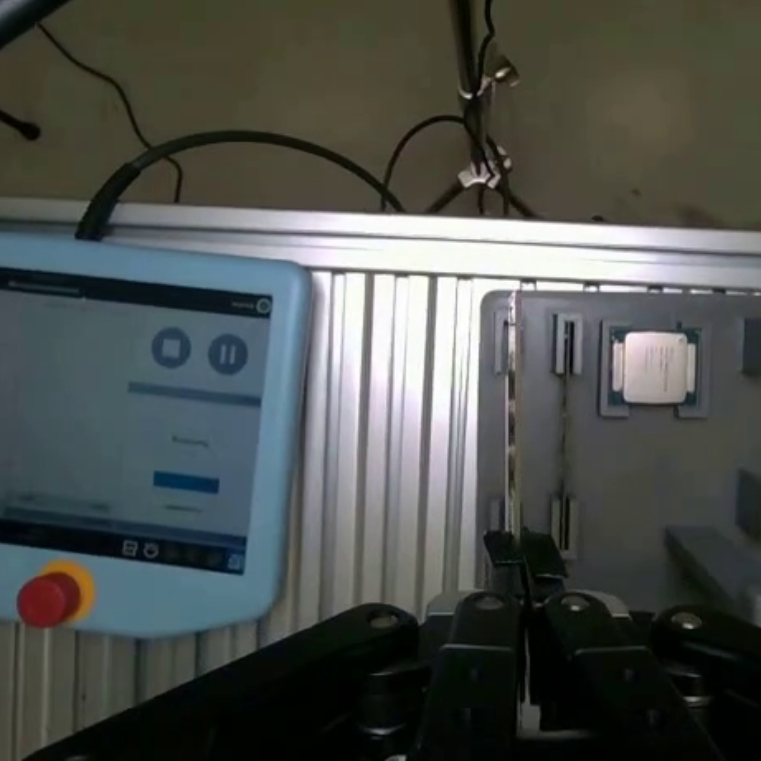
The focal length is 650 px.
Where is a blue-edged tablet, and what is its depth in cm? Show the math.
Position in the image: (124, 380)
Edges: (90, 630), (129, 247)
Span in pixels = √((129 − 90)² + (630 − 247)²) = 385 px
Physical span ≈ 22.5 cm
Depth = focal length × physical span / span in pixels = 650 × 22.5 / 385 = 38.0 cm
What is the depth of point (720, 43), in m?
1.233
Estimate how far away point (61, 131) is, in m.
1.231
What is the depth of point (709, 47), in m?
1.234
